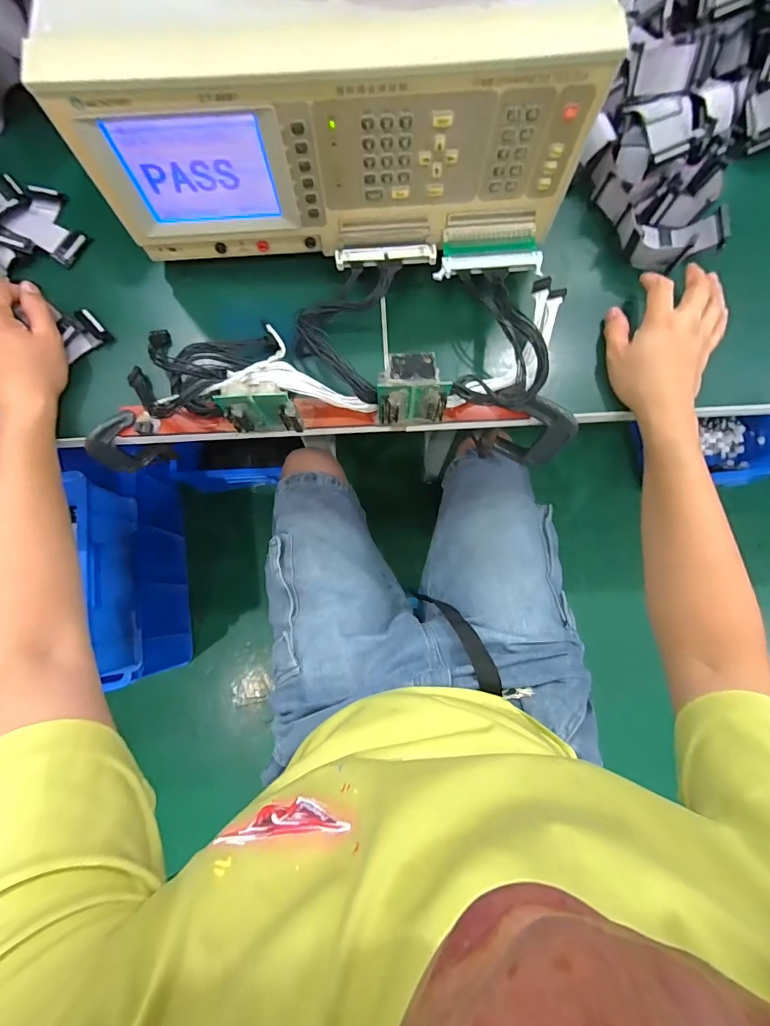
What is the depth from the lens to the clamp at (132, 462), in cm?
46.9
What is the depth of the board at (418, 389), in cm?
40.5
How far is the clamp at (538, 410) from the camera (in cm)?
49.2
